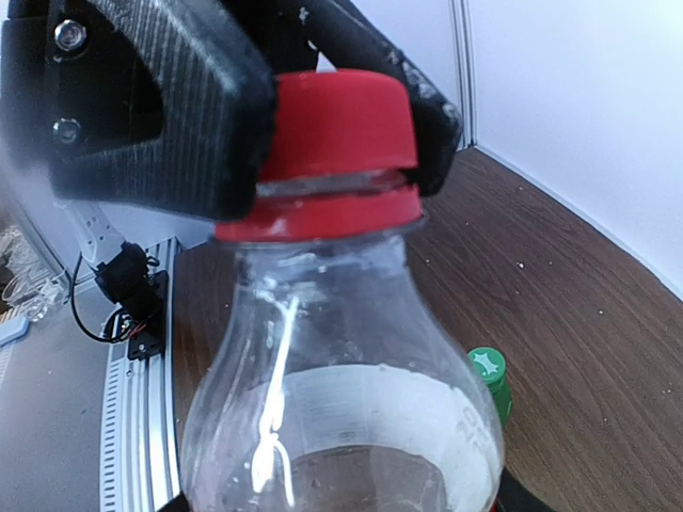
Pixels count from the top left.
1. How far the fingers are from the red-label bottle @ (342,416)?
~1.8 in
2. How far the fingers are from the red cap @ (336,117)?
~3.4 in
